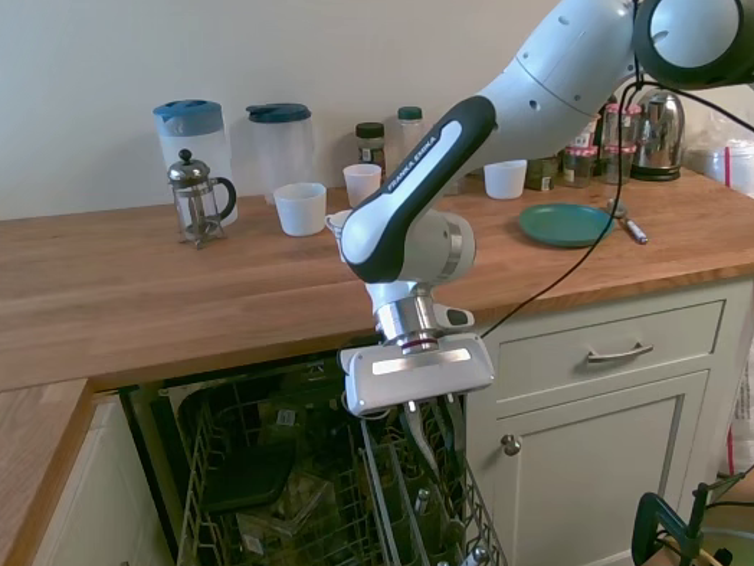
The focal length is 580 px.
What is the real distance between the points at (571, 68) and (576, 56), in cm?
1.2
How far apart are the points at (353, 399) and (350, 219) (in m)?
0.215
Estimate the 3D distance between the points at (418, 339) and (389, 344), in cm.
3.8
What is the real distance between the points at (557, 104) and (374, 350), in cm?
36.9
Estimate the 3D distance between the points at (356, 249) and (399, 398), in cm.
19.4
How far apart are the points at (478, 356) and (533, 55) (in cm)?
39.4
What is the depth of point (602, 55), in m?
0.576
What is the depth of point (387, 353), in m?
0.728
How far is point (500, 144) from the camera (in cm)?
61.1
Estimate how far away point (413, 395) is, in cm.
71.6
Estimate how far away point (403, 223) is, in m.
0.640
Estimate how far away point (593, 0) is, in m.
0.571
